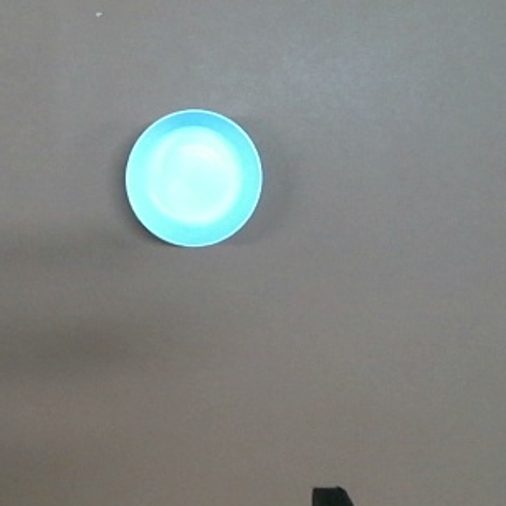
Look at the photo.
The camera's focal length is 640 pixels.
The width across the blue bowl at (x=192, y=172) works out to 12.2 cm.
The camera sees the blue bowl at (x=192, y=172) at a depth of 59.6 cm.
